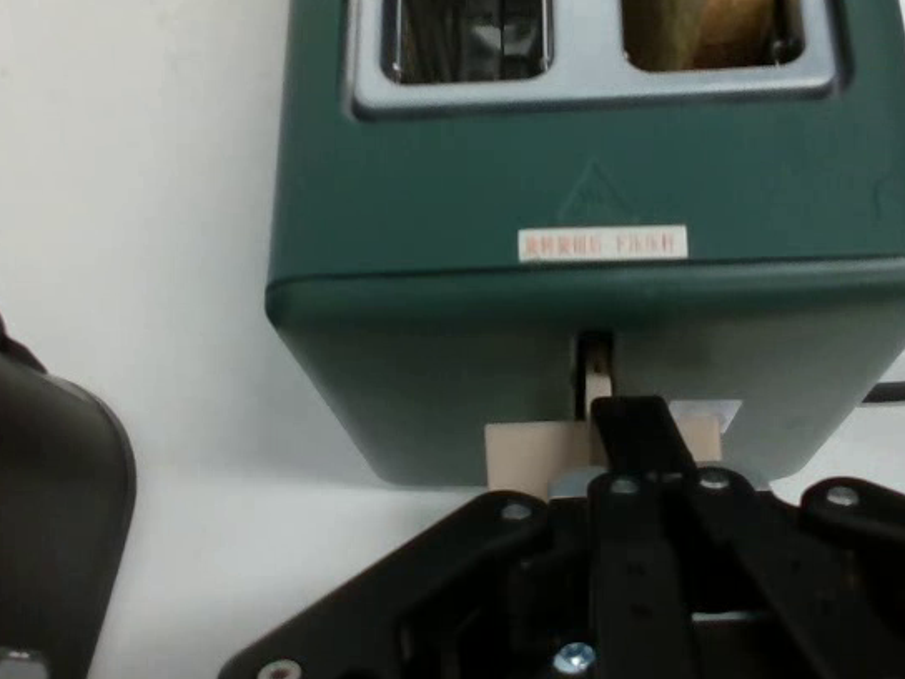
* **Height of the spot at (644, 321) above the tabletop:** 14.8cm
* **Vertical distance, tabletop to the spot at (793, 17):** 15.4cm
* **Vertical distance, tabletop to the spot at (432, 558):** 18.9cm
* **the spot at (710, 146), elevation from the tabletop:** 15.9cm
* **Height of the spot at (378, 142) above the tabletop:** 15.8cm
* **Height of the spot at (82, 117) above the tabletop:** 0.0cm
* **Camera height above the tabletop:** 32.1cm
